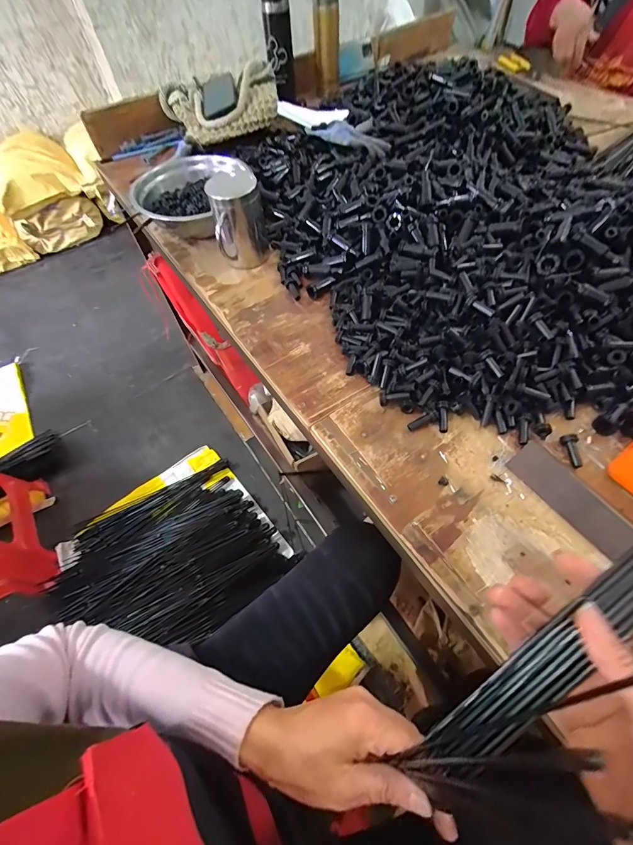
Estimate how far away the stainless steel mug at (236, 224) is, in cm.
58.7
